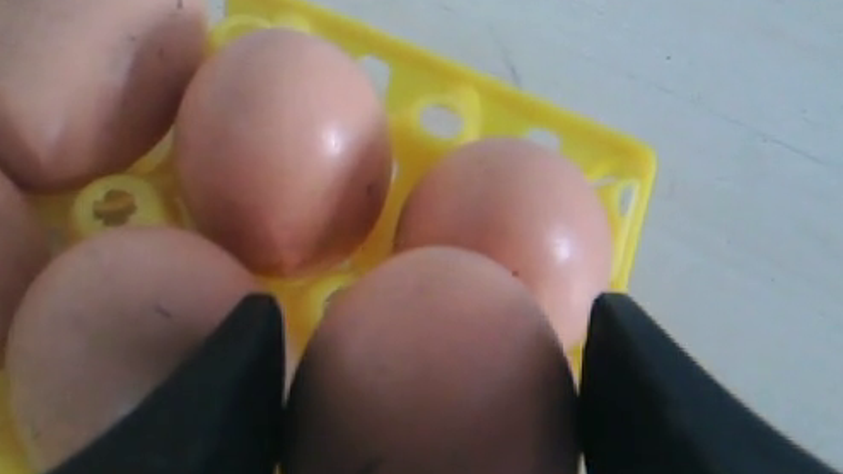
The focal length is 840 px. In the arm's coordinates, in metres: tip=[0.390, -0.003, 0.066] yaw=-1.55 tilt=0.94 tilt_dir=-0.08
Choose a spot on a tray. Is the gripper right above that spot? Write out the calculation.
Tray: pixel (623, 166)
Going straight down, the gripper lands at: (437, 352)
Offset right in the image ~ 0.056 m
Offset up in the image ~ 0.071 m
Image right, in the arm's axes = (cos(yaw), sin(yaw)) = (cos(-1.55), sin(-1.55)) = (0.021, -1.000)
Image up, in the arm's axes = (-sin(yaw), cos(yaw)) = (1.000, 0.021)
Move = offset right * image right + offset up * image up = 0.056 * (0.021, -1.000) + 0.071 * (1.000, 0.021) = (0.072, -0.055) m
Goal = tip + move = (0.390, -0.003) + (0.072, -0.055) = (0.462, -0.058) m
Length of the move = sqrt(0.072**2 + (-0.055)**2) = 0.091 m
Lined up (within 0.02 m)? 0.091 >= 0.02, so no
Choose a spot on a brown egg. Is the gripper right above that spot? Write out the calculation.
Brown egg: pixel (432, 423)
Going straight down, the gripper lands at: (437, 352)
Offset right in the image ~ -0.003 m
Offset up in the image ~ -0.014 m
Image right, in the arm's axes = (cos(yaw), sin(yaw)) = (cos(-1.55), sin(-1.55)) = (0.021, -1.000)
Image up, in the arm's axes = (-sin(yaw), cos(yaw)) = (1.000, 0.021)
Move = offset right * image right + offset up * image up = -0.003 * (0.021, -1.000) + (-0.014) * (1.000, 0.021) = (-0.014, 0.003) m
Goal = tip + move = (0.390, -0.003) + (-0.014, 0.003) = (0.376, 0.000) m
Length of the move = sqrt((-0.014)**2 + 0.003**2) = 0.014 m
Lined up (within 0.02 m)? 0.014 < 0.02, so yes
